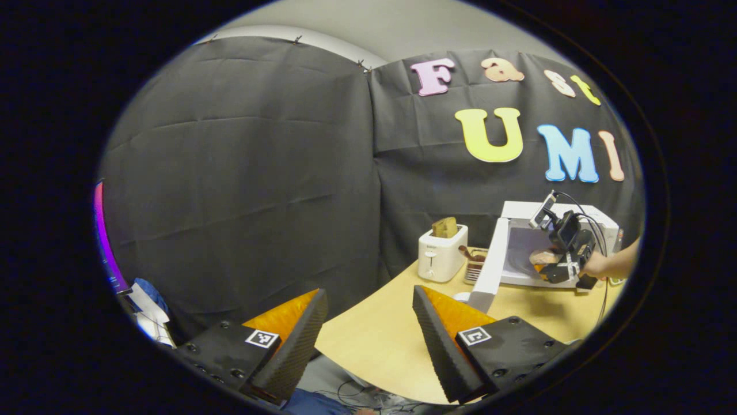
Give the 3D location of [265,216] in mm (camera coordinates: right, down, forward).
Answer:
(-391, 25, 617)

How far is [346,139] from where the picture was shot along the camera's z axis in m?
0.874

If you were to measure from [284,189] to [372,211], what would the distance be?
1.631 feet

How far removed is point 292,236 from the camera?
69.3 centimetres

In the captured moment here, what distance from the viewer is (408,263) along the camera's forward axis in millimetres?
1091

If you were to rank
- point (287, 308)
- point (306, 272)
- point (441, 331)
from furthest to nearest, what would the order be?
point (306, 272)
point (287, 308)
point (441, 331)

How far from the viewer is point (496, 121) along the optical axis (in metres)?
0.656

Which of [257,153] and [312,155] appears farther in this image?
[312,155]

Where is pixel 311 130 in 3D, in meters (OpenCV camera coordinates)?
(-0.262, -0.416, 0.739)

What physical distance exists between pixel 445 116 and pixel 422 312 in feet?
3.364

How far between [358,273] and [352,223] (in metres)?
0.313

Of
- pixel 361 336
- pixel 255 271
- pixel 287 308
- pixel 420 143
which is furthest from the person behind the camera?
pixel 420 143

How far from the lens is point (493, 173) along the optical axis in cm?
72.6

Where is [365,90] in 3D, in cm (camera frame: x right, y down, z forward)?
(-2.5, -89.4, 96.0)

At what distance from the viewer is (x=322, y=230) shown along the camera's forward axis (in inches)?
31.14

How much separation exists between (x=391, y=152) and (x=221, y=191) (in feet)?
2.863

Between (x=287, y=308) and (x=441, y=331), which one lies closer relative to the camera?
(x=441, y=331)

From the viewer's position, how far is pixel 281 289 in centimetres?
64.2

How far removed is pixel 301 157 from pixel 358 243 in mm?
551

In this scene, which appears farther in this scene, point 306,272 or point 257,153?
point 306,272

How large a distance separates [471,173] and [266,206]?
0.929 metres

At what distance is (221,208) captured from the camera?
0.491m

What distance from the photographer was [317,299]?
12.0 cm
